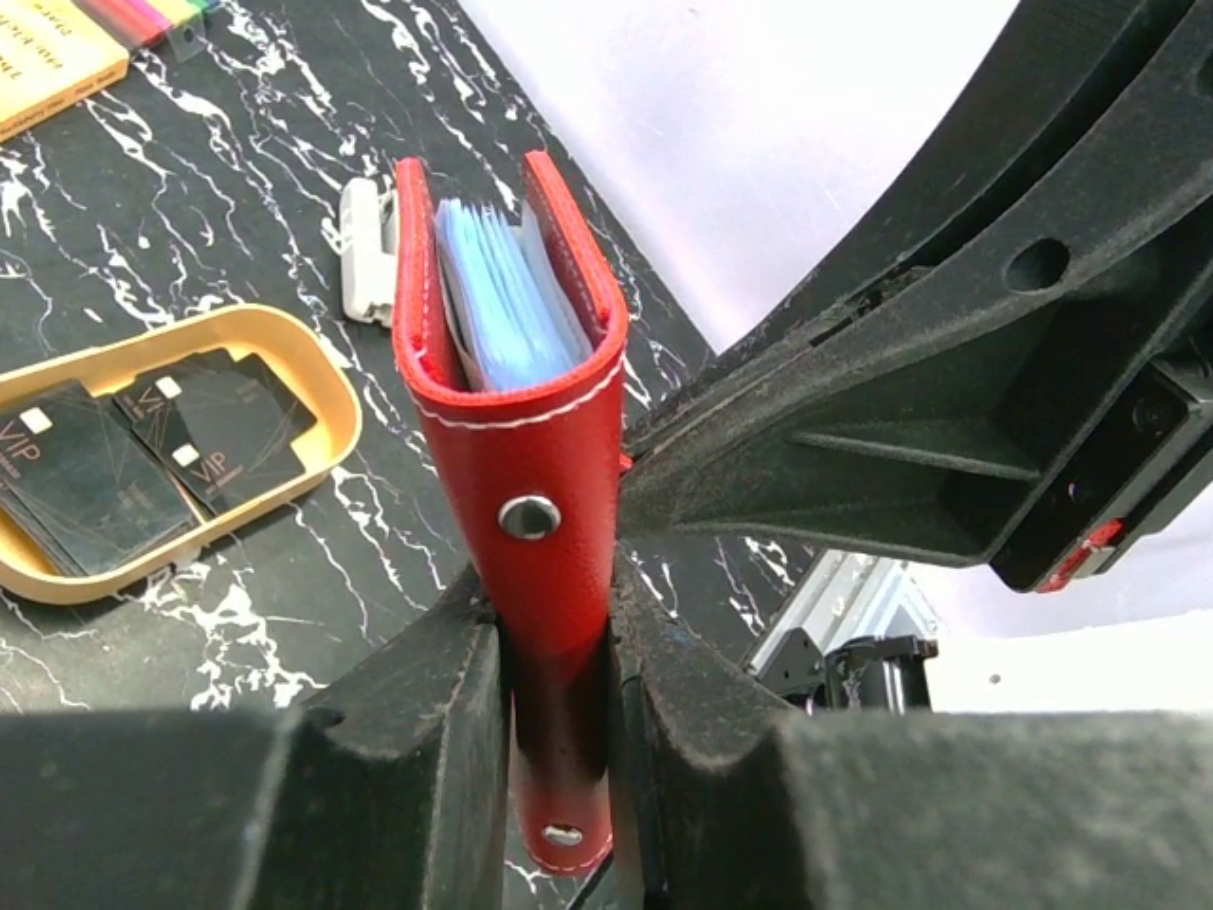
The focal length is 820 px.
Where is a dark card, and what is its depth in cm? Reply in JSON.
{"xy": [99, 493], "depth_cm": 37.2}
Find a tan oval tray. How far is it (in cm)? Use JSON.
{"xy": [249, 330], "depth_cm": 45.6}
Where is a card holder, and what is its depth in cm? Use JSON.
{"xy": [524, 444], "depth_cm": 8.5}
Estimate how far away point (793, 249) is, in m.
0.719
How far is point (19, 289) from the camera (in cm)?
41.2
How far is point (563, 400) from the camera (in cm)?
8.3
